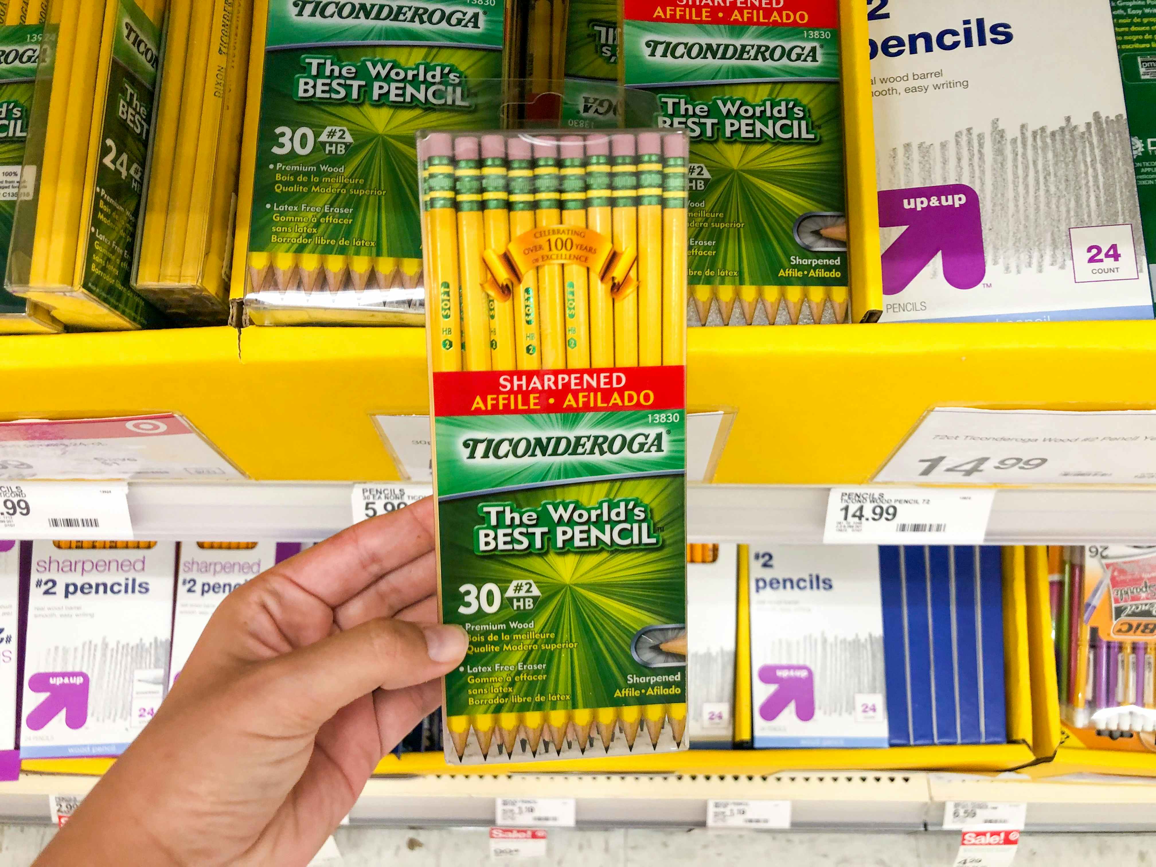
**Question:** Guess the length of the white price tag at <906, 516>.
A: 9.4 cm
B: 13.2 cm
C: 6.7 cm
**Answer:** C

**Question:** Can you tell me whether the white price tag at <906, 516> or the yellow pencil at <443, 249> is closer to the camera?
A: the white price tag
B: the yellow pencil
**Answer:** B

**Question:** Tell me how far it is between the white price tag at <906, 516> and the yellow pencil at <443, 249>.
A: 10.7 cm
B: 22.0 cm
**Answer:** B

